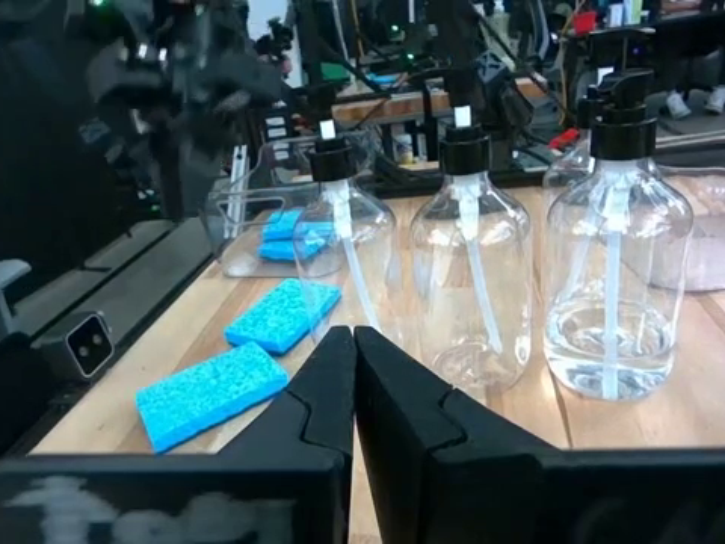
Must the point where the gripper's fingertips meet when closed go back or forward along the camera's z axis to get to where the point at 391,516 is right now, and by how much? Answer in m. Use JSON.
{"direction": "back", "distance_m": 0.031}

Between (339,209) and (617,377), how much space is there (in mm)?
196

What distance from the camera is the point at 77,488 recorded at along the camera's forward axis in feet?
0.103

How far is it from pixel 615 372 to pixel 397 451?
0.276m

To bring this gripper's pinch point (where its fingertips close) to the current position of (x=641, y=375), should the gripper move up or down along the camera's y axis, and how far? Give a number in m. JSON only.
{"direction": "down", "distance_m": 0.043}

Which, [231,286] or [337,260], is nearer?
[337,260]

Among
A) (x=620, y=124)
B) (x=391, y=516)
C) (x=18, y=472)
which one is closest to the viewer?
(x=18, y=472)

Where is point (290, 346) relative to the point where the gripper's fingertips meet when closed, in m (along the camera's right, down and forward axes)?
(-0.061, 0.043, 0.297)

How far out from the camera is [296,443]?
60 millimetres

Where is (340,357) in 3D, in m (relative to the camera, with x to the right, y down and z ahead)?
(-0.004, 0.015, 0.088)

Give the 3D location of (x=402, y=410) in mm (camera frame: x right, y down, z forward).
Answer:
(6, 20, 71)

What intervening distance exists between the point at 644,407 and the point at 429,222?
171mm

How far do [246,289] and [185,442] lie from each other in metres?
0.218

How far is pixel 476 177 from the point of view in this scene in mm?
279

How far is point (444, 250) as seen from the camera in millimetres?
278

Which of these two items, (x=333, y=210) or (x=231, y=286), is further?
(x=231, y=286)

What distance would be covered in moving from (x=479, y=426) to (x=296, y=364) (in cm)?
33.1

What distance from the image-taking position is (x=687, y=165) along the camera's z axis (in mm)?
677

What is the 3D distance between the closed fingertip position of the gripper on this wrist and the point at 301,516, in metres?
0.076

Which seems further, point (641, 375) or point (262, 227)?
point (262, 227)

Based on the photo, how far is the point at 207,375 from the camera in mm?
363

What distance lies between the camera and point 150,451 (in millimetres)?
318

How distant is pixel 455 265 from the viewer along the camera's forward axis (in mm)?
279

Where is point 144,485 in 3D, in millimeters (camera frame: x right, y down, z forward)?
(-15, 15, 32)

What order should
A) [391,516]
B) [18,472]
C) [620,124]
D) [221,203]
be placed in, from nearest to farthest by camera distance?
[18,472], [391,516], [620,124], [221,203]

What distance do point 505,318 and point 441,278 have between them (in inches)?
1.84

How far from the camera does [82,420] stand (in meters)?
0.353
